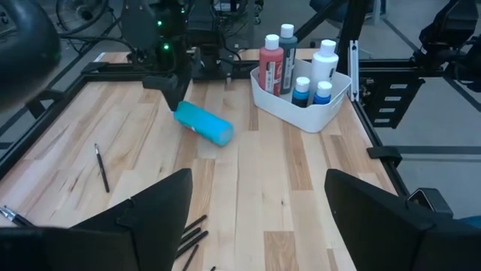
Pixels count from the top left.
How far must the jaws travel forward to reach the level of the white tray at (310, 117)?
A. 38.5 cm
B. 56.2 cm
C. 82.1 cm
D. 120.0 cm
A.
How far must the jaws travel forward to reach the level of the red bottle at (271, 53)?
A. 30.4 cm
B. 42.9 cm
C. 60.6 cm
B.
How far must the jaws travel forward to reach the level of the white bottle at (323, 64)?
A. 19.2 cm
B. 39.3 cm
B.
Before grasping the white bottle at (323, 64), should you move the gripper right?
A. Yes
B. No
A.
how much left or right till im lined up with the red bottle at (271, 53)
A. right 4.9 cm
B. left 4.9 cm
A.
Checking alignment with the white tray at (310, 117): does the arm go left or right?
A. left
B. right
B.
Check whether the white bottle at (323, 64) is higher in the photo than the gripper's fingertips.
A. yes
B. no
A.
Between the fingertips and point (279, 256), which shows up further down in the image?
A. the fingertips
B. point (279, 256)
B.
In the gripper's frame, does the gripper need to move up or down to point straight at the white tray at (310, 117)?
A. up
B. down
B.
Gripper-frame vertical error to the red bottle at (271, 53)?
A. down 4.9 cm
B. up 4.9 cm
B.
